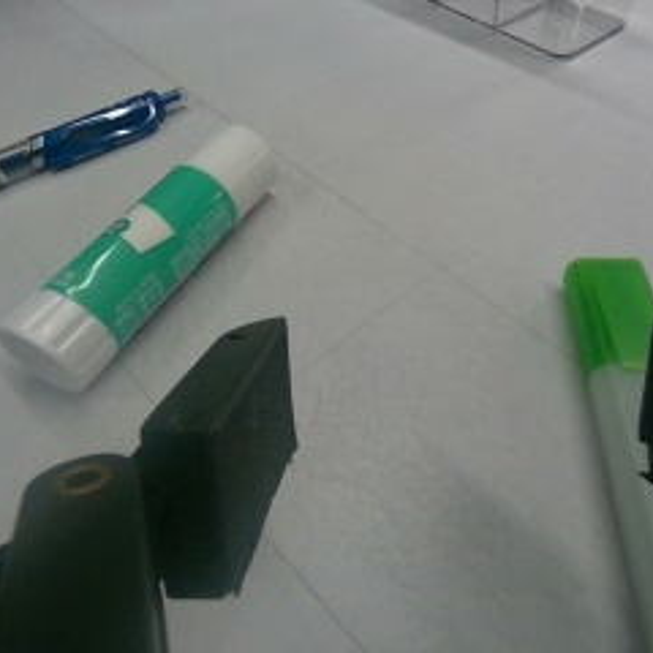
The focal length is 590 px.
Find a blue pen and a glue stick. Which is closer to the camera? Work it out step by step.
Blue pen: at (121, 123), depth: about 22.9 cm
Glue stick: at (82, 316), depth: about 14.9 cm
Compare the depths: 14.9 < 22.9
Closer to the camera: glue stick
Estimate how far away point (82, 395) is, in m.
0.160
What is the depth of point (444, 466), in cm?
14.9
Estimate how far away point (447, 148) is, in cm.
23.3
